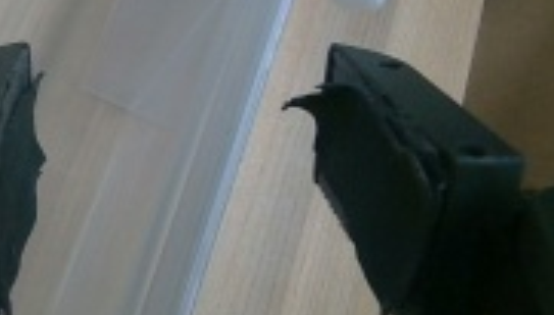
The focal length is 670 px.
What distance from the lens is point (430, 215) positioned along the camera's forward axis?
8.5cm

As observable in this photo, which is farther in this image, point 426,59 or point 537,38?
point 537,38

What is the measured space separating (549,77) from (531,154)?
0.03 metres

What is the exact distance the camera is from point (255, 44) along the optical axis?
9.8 centimetres

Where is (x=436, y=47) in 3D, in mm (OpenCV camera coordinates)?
(51, -37, 237)

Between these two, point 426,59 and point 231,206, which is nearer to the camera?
point 231,206

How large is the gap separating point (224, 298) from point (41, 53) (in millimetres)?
87

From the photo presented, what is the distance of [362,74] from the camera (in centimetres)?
10.3

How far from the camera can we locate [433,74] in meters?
0.23

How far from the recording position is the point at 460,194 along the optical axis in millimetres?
84

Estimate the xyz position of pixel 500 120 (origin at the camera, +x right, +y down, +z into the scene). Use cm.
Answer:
(7.7, -1.4, 26.0)

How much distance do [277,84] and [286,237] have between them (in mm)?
47

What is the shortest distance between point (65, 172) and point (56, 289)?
0.03 meters

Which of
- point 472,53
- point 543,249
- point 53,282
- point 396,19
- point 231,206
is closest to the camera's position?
point 543,249

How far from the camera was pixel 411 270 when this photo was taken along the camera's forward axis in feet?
0.29

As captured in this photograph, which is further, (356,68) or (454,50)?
(454,50)

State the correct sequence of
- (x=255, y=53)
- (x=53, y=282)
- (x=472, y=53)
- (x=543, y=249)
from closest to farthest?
(x=543, y=249), (x=255, y=53), (x=53, y=282), (x=472, y=53)

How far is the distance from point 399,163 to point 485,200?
11 millimetres

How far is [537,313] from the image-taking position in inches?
3.15

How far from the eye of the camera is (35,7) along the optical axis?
0.18m

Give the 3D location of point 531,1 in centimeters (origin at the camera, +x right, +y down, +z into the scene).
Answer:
(9.3, -6.0, 27.3)

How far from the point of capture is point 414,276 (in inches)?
3.46
